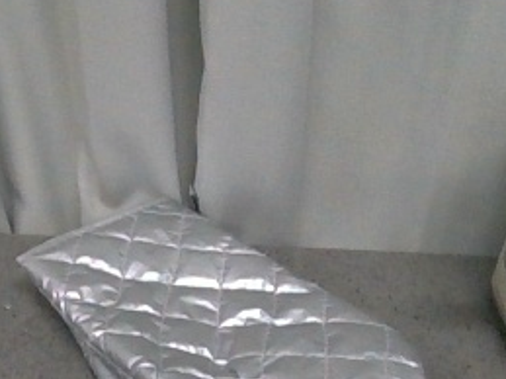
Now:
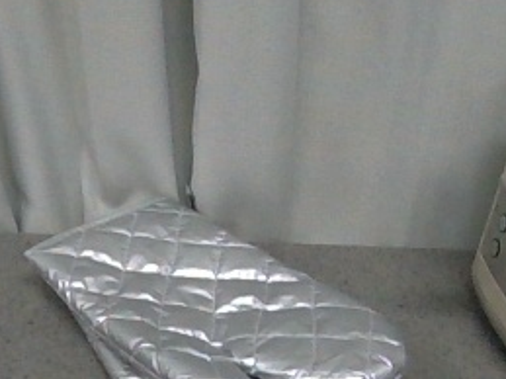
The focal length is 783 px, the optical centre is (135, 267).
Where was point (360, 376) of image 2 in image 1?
out of view
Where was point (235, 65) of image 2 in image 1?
[243, 60]
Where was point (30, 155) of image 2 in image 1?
[24, 152]
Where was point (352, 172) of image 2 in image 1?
[365, 174]
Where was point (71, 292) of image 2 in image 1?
[66, 302]
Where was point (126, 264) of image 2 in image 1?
[124, 272]
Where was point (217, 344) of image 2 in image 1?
[222, 362]
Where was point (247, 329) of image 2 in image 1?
[254, 346]
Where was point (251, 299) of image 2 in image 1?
[258, 313]
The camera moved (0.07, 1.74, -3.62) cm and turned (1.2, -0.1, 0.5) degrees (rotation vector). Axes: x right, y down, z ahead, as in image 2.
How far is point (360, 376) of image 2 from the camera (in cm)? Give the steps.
In image 1: out of view, so can't triangulate
Depth by eye: about 46.3 cm
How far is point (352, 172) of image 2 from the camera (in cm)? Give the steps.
In image 1: (365, 174)
Lens distortion: small
Without the rotation = (365, 174) rotated by (-1.2, 0.1, -0.5) degrees = (365, 189)
Disparity in y = 189 - 172 = 17 px
Pixels from centre = 189 - 267 = -78 px
Depth = (focal length * move down - pixels from centre * move ahead) / disparity = (783 * 1.74 - (-78) * (-3.62)) / 17 = (1362.42 - 282.36) / 17 = 1080.06 / 17 = 63.5 cm
